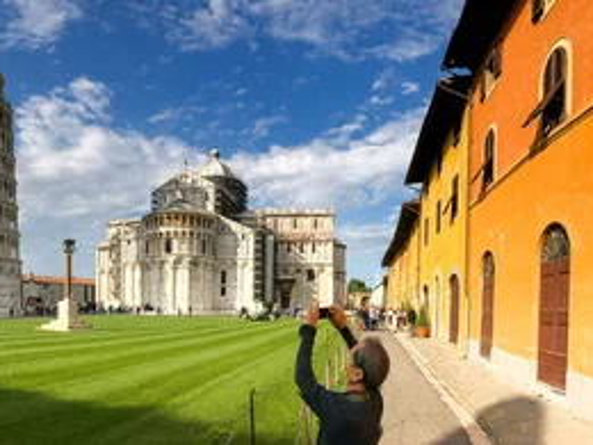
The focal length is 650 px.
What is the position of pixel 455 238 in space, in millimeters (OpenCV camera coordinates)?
(4924, 493, 19464)

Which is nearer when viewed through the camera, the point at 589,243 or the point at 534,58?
the point at 589,243

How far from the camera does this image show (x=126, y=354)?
17774 mm

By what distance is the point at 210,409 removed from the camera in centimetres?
919

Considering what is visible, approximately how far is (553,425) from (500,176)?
7124 millimetres

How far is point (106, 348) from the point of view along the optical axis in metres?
20.2

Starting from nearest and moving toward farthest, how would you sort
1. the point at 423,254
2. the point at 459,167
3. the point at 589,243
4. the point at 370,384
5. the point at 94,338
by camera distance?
the point at 370,384
the point at 589,243
the point at 459,167
the point at 94,338
the point at 423,254

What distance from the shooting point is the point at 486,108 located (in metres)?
15.6

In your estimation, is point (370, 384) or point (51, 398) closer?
point (370, 384)

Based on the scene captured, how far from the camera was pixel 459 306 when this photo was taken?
707 inches

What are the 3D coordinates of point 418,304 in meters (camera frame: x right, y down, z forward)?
(6.09, 4.05, 31.38)

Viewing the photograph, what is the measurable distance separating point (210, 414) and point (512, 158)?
7.97 metres

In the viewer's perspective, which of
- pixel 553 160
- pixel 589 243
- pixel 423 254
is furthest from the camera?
pixel 423 254

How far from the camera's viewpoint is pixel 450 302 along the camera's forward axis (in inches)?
820

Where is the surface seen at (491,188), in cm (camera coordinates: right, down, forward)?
(463, -81, 1480)

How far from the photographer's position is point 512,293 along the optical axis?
12414 millimetres

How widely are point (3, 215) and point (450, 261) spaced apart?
7036 cm

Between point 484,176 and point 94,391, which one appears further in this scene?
point 484,176

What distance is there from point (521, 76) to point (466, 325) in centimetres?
732

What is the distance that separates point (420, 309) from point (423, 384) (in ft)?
53.8

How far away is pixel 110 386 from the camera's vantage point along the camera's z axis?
11.4 meters

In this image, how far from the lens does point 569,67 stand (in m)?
9.63

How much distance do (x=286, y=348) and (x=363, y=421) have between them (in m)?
18.5
